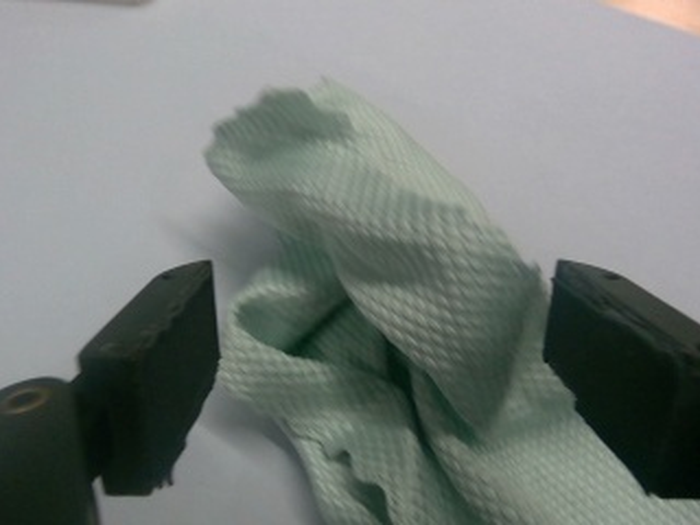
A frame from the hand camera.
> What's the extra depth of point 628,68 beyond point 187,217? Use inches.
Approximately 2.9 inches
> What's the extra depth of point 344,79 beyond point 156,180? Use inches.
Approximately 1.7 inches
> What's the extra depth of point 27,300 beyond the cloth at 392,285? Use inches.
Approximately 2.1 inches
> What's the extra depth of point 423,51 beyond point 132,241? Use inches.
Approximately 3.0 inches
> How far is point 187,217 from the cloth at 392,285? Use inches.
Approximately 4.3 inches
